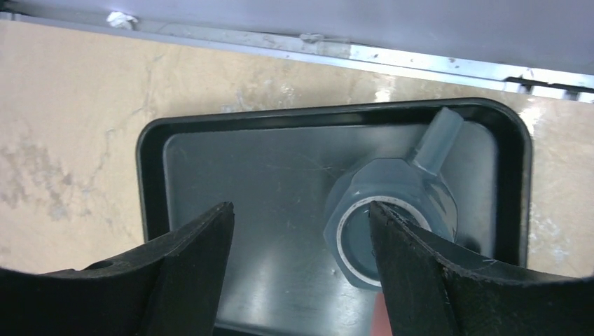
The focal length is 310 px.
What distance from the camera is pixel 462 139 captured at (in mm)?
230

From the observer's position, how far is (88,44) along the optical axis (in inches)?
13.55

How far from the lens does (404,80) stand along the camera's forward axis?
0.240m

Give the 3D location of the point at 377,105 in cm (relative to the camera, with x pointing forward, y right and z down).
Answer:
(22.6, 5.6, -5.0)

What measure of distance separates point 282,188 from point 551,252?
8.53 inches

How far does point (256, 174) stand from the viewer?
292mm

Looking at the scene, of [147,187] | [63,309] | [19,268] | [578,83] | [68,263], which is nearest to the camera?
[63,309]

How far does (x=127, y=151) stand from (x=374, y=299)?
30.6cm

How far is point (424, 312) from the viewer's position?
0.080 metres

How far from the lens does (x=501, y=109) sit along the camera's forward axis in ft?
0.658

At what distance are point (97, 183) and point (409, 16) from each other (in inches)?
15.03

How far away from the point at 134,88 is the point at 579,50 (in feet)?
1.298

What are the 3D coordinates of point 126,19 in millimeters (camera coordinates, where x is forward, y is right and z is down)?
(355, -208, -181)

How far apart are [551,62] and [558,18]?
0.042 meters

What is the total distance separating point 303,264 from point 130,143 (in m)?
0.235

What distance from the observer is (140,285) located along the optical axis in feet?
0.215

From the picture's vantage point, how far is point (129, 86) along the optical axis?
0.331m

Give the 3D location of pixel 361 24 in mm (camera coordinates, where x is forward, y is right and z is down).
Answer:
(257, 50, -126)

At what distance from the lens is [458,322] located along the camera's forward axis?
66 millimetres

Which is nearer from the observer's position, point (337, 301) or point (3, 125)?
point (337, 301)

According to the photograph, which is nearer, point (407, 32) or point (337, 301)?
point (407, 32)

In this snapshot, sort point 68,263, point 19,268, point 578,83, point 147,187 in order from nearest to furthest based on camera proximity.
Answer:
1. point 578,83
2. point 147,187
3. point 68,263
4. point 19,268
